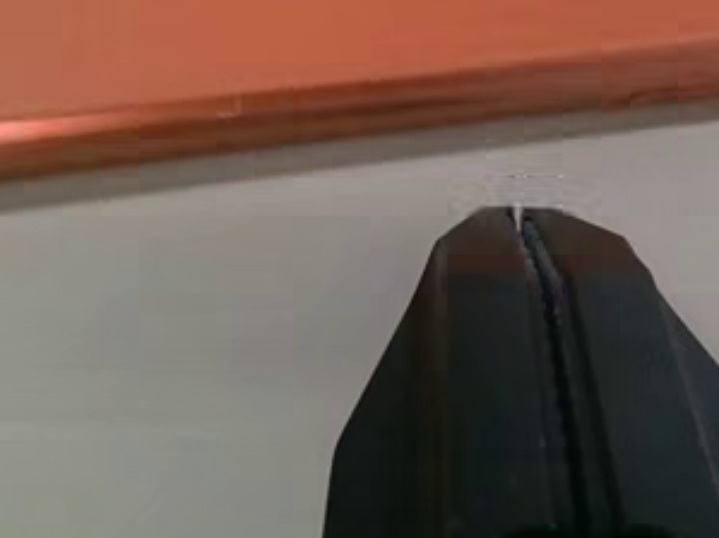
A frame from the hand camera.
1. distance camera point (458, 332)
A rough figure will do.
0.07 meters
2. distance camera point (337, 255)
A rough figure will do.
0.10 meters
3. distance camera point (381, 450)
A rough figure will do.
0.07 meters
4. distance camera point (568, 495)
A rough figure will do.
0.06 meters
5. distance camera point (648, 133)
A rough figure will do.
0.11 meters
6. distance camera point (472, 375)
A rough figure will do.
0.07 meters
